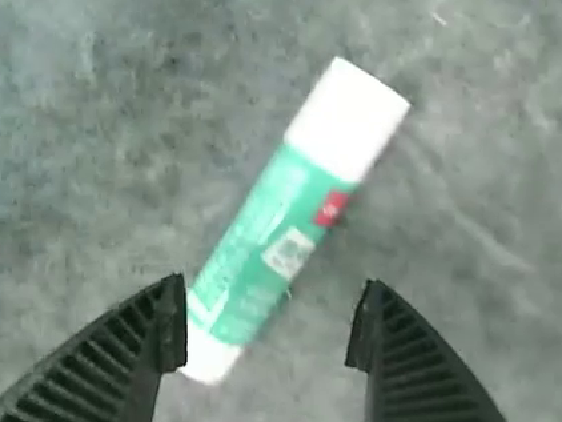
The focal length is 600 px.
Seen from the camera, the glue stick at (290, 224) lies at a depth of 13.8 centimetres.
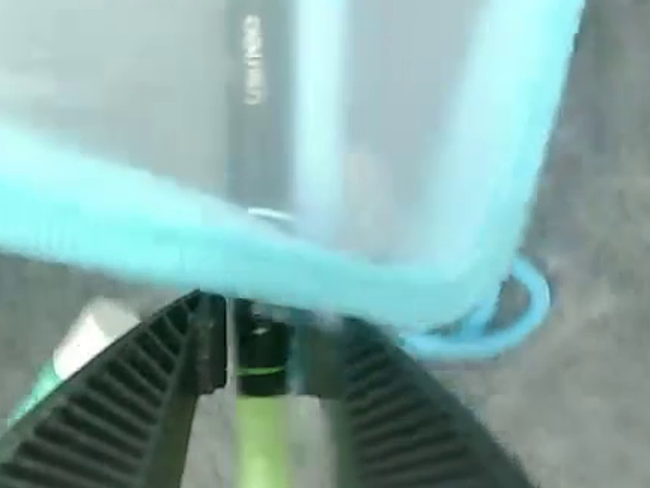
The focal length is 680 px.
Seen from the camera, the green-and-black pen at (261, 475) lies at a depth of 13.1 centimetres.
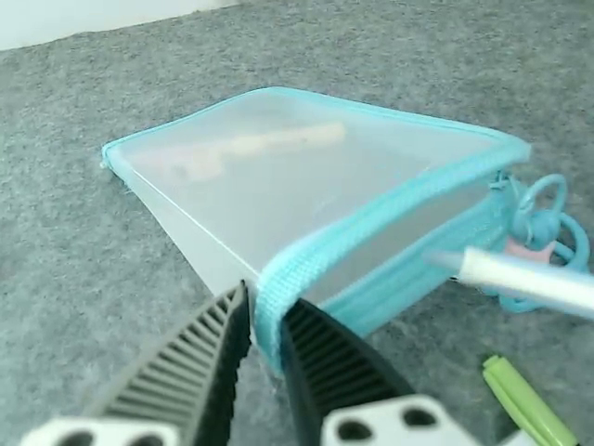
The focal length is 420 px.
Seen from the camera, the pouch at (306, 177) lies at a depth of 21.8 centimetres.
